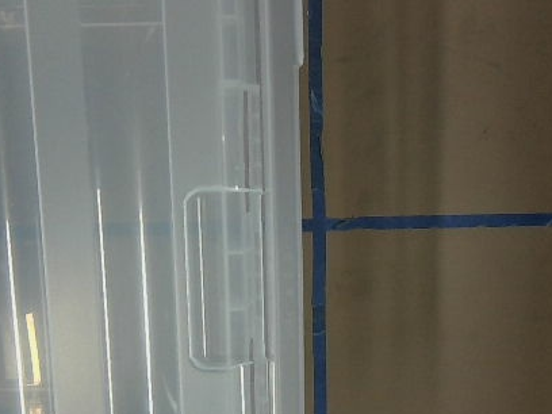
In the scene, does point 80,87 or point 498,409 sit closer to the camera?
point 80,87

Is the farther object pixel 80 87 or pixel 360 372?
pixel 360 372

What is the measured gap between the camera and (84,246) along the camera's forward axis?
428mm

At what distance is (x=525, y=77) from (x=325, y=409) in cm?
29.0

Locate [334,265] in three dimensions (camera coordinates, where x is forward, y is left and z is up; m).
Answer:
(0.472, -0.044, -0.044)

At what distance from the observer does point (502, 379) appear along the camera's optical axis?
479mm

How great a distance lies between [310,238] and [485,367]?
17.0 cm

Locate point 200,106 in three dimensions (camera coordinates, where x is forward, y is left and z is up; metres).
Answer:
(0.419, 0.049, 0.066)

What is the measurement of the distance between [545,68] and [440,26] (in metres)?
0.083

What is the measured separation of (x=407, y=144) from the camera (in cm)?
46.4

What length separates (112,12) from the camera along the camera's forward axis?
0.420 m

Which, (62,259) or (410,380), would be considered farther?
(410,380)

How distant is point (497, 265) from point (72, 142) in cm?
31.8

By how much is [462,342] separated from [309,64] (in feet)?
0.786

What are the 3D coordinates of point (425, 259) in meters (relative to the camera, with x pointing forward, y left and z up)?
(0.471, -0.113, -0.039)

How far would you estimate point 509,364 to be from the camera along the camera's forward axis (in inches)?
18.82

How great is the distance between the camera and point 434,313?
1.557 ft

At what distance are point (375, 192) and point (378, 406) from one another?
0.167m

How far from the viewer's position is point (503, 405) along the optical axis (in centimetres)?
48.1

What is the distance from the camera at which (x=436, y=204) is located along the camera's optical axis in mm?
468

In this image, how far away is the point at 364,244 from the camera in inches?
18.51
